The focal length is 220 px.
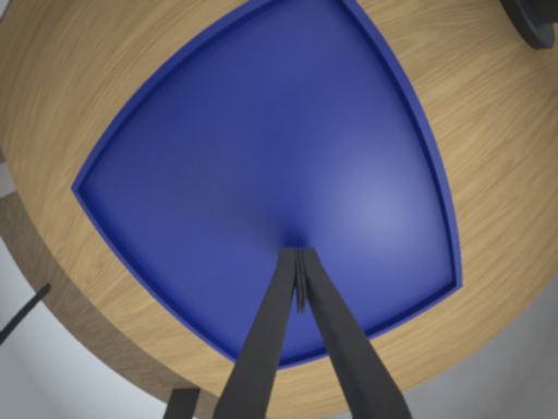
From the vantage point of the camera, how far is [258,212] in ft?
0.393

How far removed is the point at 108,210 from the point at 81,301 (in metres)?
2.729

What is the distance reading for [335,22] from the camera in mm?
80

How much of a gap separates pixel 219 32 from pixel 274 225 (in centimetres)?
10.7

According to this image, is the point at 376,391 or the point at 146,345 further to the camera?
the point at 146,345

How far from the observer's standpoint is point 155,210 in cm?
12.2

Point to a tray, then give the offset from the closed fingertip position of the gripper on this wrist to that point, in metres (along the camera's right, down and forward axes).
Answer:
(277, 174), offset (-0.011, -0.045, -0.010)

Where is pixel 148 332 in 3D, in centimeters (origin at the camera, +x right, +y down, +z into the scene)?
(-14.1, 13.3, 18.1)

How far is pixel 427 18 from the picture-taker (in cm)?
7.2

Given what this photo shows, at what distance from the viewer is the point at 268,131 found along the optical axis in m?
0.103

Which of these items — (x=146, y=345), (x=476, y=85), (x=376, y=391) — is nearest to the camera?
(x=376, y=391)

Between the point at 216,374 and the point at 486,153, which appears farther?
the point at 216,374

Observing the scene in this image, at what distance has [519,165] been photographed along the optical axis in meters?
0.099

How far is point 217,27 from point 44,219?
253mm

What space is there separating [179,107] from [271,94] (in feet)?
0.163

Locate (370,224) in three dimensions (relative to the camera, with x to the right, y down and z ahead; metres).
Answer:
(0.053, 0.009, 0.120)

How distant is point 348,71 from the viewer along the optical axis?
9.0 centimetres

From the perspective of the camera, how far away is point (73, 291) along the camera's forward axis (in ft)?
4.980
